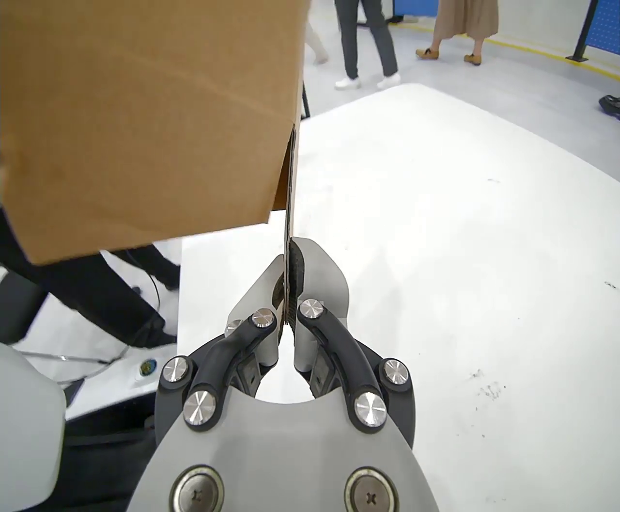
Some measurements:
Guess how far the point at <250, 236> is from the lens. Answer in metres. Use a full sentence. The z-distance from the camera to the point at <250, 236> is 0.352m.
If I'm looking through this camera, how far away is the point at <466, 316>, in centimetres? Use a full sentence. Seen from the camera, the point at <466, 316> lies at a depth of 21.0cm.
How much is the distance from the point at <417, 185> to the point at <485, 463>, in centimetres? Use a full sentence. In the real scene, the point at <417, 185> and the point at <485, 463> are separated by 30.5cm, point to point.
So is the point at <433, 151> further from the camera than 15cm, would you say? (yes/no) Yes
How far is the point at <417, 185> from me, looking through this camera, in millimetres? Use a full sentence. The point at <417, 185> is at a depth of 324mm.
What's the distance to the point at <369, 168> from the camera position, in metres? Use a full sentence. In this image, the depth of the point at <369, 168> is roughly 0.373m.
